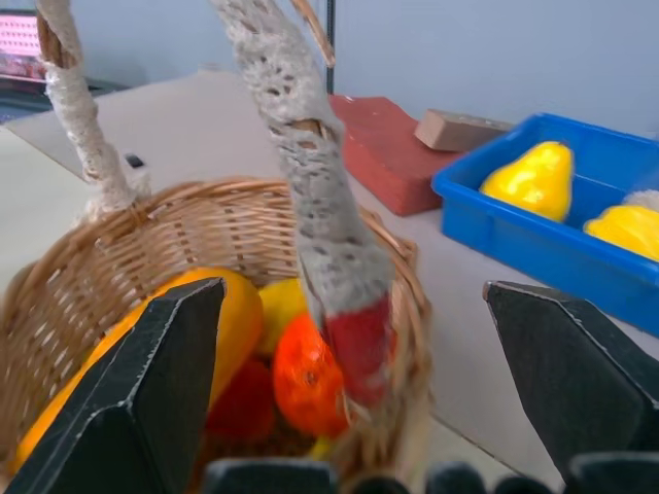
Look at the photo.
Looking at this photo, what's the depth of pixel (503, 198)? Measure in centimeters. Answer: 34.3 centimeters
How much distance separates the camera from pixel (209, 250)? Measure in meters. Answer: 0.270 meters
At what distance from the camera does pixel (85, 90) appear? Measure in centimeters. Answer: 18.6 centimeters
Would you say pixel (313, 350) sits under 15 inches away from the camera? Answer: yes
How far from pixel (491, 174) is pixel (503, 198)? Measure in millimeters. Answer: 66 millimeters
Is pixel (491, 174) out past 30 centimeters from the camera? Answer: yes
